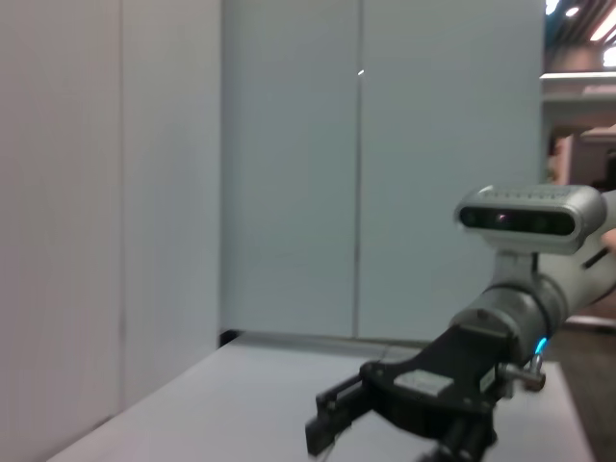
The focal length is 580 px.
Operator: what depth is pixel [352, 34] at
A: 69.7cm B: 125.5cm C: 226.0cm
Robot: B
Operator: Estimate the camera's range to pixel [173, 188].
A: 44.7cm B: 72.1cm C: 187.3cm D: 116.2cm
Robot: D
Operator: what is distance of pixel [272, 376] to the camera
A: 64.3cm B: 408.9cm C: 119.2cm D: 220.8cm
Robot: C
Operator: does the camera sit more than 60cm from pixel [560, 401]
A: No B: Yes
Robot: B
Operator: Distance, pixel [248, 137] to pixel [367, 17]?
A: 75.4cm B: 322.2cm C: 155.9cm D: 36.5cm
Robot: D
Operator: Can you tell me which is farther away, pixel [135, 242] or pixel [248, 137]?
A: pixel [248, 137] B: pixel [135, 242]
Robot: A
